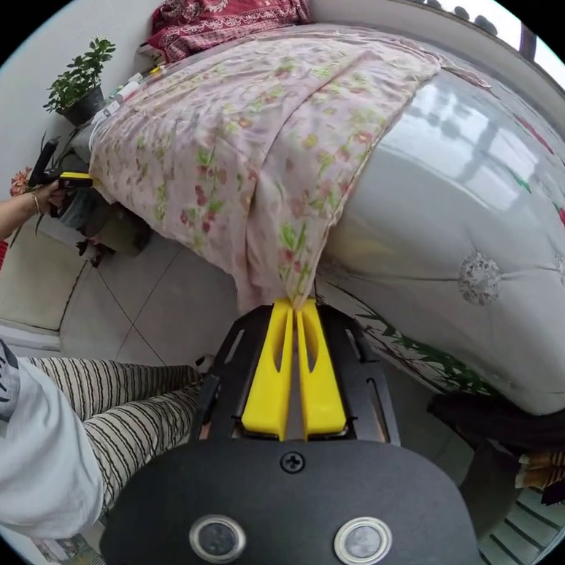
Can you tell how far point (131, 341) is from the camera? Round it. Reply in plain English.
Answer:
That's 43 in.
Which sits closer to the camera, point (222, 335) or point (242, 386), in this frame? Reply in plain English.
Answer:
Pretty sure it's point (242, 386).
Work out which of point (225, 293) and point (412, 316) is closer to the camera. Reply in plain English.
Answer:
Should be point (412, 316).
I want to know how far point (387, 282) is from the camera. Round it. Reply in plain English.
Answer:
Maybe 6 in.
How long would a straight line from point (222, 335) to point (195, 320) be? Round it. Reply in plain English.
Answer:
Just about 8 in.
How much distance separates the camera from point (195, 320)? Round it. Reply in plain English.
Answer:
Maybe 42 in.
